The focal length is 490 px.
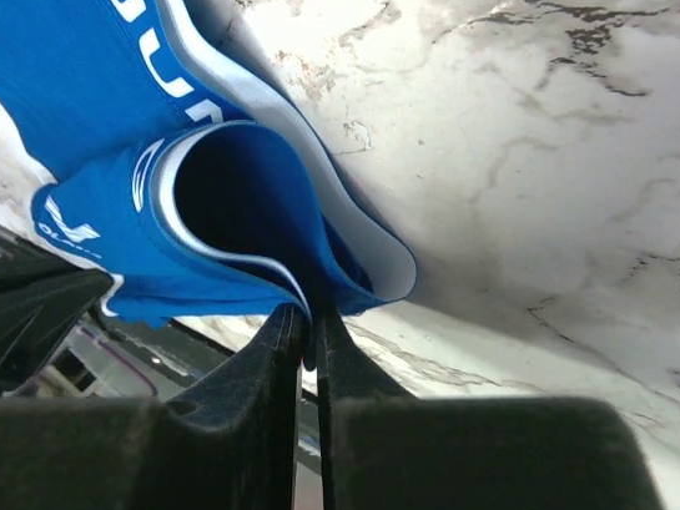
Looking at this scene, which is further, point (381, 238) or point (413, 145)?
point (381, 238)

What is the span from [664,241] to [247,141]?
92mm

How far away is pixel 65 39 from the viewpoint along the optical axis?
0.147 metres

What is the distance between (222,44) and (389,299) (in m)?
0.078

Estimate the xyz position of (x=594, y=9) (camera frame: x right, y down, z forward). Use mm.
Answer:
(36, -35, 70)

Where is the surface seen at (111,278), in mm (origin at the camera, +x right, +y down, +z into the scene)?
(-127, 13, 269)

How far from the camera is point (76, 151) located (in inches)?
8.15

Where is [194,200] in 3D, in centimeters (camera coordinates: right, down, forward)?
(-4.6, -1.7, 15.4)

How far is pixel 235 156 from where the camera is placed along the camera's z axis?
0.130m

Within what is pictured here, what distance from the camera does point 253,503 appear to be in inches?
2.25

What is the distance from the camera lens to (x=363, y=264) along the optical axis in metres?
0.139

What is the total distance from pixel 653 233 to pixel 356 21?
6.7cm

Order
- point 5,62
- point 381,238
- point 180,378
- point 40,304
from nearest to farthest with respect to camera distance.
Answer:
point 381,238, point 5,62, point 40,304, point 180,378

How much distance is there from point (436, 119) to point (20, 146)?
259mm

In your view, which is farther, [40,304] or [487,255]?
[40,304]

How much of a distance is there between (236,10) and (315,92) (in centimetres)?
2.5

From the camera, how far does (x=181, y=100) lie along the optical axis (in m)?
0.132

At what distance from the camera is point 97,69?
149mm

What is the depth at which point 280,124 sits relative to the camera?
0.119 meters

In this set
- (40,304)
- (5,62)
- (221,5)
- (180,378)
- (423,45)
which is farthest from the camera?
(180,378)

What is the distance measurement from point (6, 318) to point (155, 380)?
29.2cm

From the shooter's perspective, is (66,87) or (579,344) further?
(66,87)

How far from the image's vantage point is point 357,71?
0.101m
